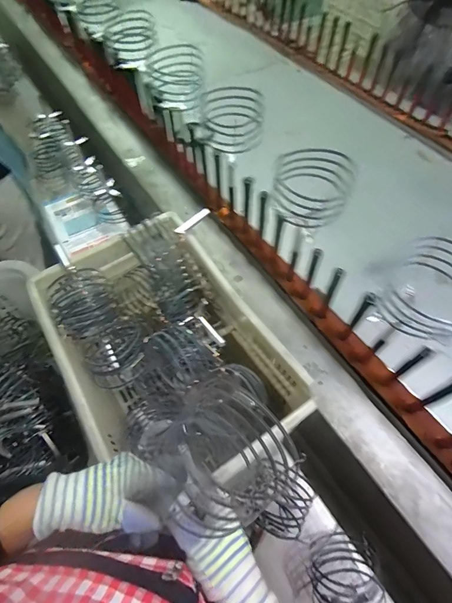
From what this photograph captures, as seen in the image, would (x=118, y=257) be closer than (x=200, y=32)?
Yes

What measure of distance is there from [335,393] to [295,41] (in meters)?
1.289

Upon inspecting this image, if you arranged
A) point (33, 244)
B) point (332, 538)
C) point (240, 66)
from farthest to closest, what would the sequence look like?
point (240, 66), point (33, 244), point (332, 538)

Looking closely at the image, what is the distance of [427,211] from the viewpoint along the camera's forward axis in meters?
1.016

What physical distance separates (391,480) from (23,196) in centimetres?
115.8

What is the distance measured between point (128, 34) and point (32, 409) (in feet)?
3.027

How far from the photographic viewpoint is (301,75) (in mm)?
1158

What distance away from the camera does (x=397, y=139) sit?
984 millimetres

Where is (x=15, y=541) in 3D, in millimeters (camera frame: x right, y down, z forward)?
(-197, 224, 309)

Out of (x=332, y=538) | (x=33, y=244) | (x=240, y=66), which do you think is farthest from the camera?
(x=240, y=66)

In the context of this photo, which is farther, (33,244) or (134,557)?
(33,244)

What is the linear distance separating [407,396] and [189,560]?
41.1cm

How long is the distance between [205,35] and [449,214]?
121.8cm

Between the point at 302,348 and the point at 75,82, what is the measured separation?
121.5cm

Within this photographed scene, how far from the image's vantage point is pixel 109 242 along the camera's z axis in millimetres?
660

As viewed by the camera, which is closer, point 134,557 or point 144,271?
point 134,557

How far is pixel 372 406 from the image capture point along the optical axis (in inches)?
23.34

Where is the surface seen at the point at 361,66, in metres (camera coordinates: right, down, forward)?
(0.435, -0.754, 1.060)

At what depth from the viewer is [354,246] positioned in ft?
3.718

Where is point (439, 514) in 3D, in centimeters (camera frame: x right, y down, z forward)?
(32.0, 31.9, 49.4)

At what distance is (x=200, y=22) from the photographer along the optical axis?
1371mm

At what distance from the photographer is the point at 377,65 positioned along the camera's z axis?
3.318ft

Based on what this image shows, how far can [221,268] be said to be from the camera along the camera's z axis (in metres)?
0.721
